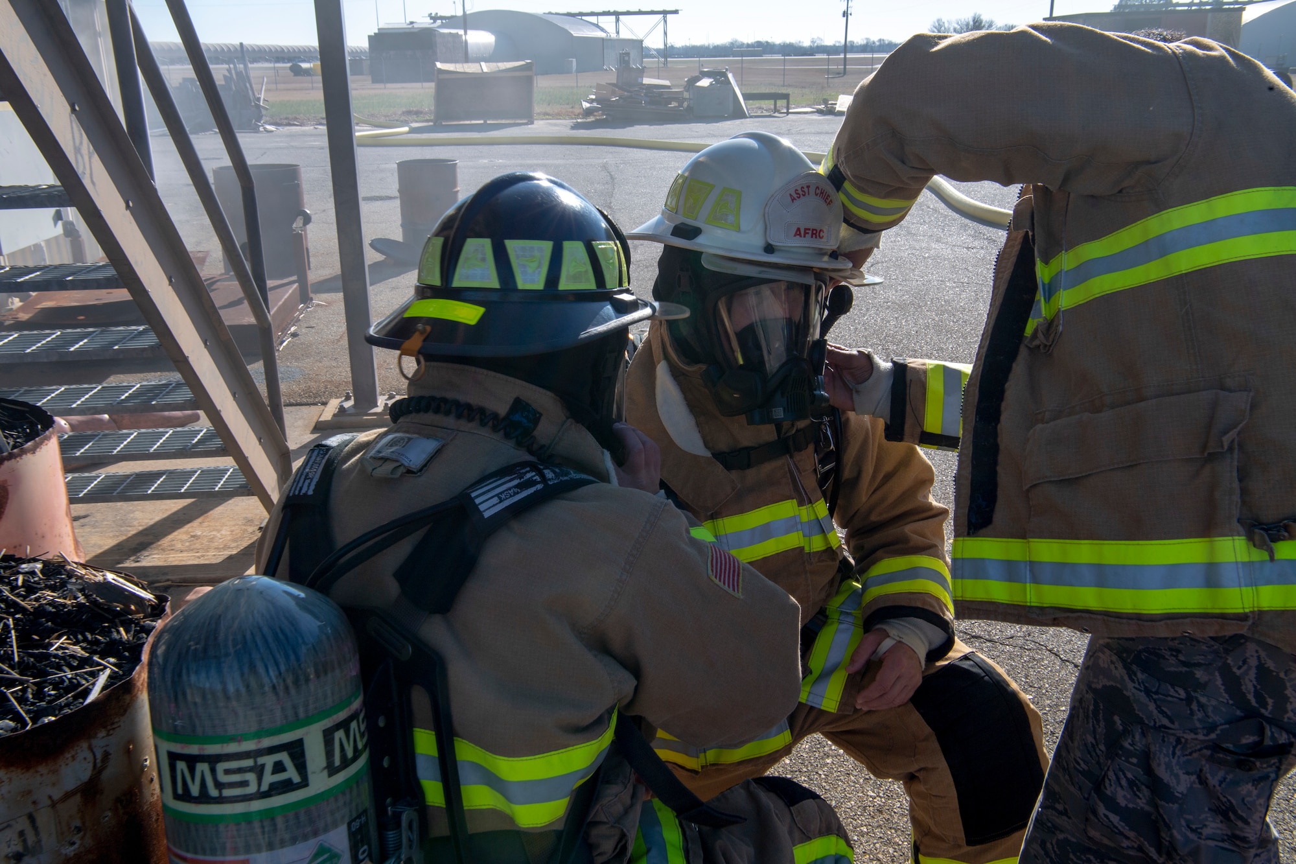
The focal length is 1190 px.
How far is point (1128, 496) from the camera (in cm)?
153.5
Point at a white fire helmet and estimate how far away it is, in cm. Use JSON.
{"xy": [750, 208], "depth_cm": 200.3}
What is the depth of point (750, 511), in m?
1.97
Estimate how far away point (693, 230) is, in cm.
202.6
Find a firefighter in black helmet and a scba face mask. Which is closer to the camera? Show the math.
Firefighter in black helmet: pixel (543, 568), depth ≈ 129.6 cm
Scba face mask: pixel (767, 352), depth ≈ 197.1 cm
Comparison: 129.6 < 197.1
Closer to the camera: firefighter in black helmet
